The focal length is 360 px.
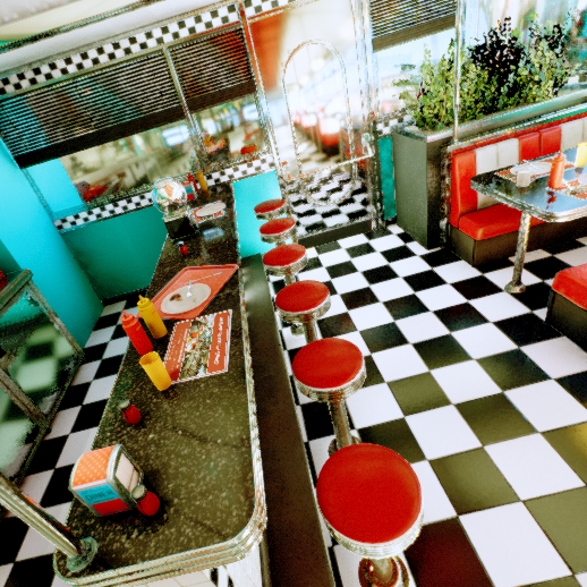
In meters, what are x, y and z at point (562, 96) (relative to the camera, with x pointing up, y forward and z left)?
(1.81, 3.68, -2.48)

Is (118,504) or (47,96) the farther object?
(47,96)

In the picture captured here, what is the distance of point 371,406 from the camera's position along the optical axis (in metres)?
2.59

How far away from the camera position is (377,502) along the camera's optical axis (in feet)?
4.02

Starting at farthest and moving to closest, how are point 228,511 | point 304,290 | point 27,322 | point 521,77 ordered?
point 521,77
point 27,322
point 304,290
point 228,511

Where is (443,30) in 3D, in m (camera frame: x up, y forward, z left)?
(2.67, 3.99, -1.51)

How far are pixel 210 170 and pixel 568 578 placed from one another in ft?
14.4

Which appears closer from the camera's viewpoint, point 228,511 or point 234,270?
point 228,511

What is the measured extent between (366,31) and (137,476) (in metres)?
4.41

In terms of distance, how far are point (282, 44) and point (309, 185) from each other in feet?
4.71

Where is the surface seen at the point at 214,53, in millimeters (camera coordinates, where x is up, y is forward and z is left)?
(2376, 3722, 800)

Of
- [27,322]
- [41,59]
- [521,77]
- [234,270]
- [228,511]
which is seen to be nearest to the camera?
[228,511]

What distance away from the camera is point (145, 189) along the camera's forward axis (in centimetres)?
426

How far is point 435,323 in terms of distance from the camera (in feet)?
10.5

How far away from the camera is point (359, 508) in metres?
1.22

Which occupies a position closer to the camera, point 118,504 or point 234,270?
point 118,504

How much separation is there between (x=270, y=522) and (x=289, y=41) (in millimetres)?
4234

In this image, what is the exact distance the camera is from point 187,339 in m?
1.73

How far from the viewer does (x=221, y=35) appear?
366cm

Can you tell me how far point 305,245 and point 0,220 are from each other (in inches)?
132

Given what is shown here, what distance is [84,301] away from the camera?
14.4ft

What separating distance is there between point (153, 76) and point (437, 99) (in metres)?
2.86

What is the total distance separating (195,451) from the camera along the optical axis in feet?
3.82
